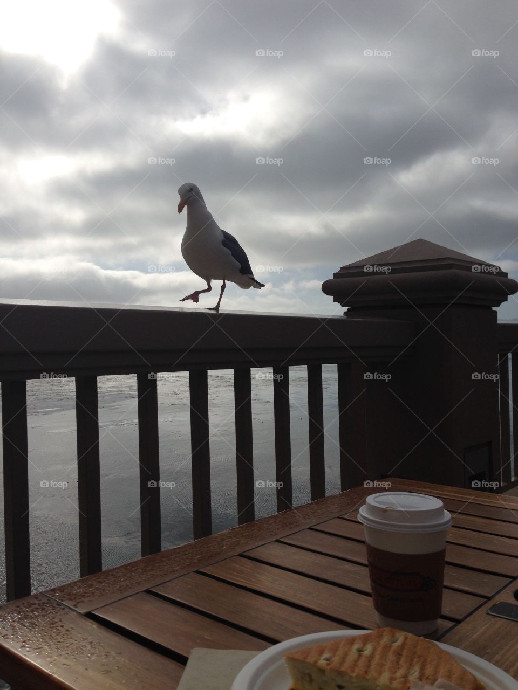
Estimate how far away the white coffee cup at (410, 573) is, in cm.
67.1
